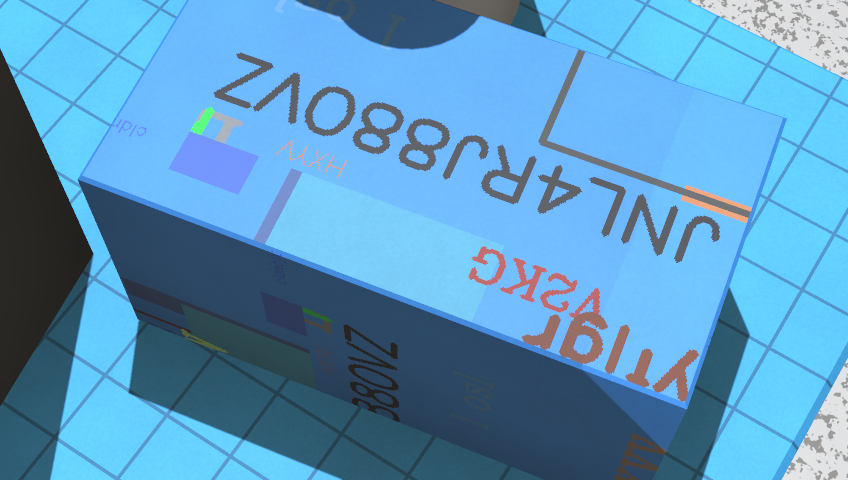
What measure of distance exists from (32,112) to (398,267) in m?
0.144

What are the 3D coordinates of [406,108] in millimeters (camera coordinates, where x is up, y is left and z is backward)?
(27, 4, -283)

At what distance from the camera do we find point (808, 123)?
36.4cm

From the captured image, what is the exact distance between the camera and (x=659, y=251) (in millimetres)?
268

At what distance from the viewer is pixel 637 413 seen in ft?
0.868

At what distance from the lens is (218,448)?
322 mm

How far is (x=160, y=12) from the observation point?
379mm

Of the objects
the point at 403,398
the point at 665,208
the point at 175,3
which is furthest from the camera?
the point at 175,3

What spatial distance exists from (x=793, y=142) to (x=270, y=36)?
0.148 metres

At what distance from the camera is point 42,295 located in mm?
326

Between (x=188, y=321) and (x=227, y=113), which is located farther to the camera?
(x=188, y=321)

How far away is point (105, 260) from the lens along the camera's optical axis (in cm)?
34.4

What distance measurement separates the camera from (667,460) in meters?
0.321

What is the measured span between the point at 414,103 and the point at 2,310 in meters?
0.105

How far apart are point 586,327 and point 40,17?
0.641 ft

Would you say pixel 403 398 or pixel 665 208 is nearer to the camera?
pixel 665 208

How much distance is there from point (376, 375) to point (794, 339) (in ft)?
0.346

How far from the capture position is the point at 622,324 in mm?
261

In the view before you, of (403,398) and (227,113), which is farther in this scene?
(403,398)

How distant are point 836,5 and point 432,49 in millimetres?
1164

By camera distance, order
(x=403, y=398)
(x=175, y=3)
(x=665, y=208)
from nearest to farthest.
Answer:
(x=665, y=208), (x=403, y=398), (x=175, y=3)

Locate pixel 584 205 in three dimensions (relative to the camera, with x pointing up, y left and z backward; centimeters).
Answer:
(0.7, -3.2, -27.3)

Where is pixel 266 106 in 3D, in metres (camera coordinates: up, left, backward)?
(0.027, 0.032, -0.283)
